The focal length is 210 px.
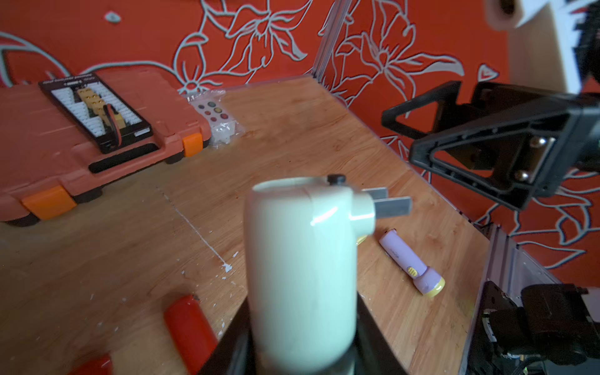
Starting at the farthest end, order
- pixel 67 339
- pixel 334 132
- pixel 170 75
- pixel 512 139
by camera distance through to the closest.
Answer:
pixel 334 132
pixel 170 75
pixel 67 339
pixel 512 139

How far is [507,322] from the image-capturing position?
36.6 cm

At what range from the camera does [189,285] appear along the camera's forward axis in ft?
0.927

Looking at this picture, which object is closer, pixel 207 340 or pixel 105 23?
pixel 207 340

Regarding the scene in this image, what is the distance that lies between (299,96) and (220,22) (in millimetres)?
266

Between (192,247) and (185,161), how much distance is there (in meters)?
0.157

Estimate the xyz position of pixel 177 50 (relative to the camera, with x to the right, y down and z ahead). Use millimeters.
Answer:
(-260, -253, 431)

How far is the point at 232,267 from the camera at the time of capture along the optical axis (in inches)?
12.31

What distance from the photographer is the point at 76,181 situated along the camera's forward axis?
26.0 cm

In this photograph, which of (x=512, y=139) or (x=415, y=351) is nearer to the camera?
(x=512, y=139)

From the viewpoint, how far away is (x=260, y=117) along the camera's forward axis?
1.727 feet

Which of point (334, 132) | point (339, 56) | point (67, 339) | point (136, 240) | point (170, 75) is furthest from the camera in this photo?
point (339, 56)

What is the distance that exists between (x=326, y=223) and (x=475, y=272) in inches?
22.98

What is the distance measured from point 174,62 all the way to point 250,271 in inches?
20.78

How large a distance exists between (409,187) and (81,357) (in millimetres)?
647

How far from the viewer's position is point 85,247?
0.269 m

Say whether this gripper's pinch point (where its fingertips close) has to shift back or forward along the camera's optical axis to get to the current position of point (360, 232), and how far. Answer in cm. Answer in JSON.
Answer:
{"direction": "back", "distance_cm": 3.0}

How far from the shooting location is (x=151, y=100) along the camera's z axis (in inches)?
14.36

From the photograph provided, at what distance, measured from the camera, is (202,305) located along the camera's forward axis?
0.276 meters

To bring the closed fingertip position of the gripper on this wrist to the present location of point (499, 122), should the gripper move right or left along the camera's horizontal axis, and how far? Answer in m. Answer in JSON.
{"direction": "right", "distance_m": 0.126}

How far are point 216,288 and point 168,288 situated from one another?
0.059 metres

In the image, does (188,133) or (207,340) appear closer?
(207,340)

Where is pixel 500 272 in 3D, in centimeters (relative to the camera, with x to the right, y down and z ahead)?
(46.9, 20.4, 50.0)

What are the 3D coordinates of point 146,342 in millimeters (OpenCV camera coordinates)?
(-180, 173, 239)

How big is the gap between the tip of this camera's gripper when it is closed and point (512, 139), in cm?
17.0

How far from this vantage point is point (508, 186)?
0.144 m

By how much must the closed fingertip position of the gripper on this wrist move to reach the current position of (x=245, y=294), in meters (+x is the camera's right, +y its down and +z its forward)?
(-0.083, 0.100, 0.203)
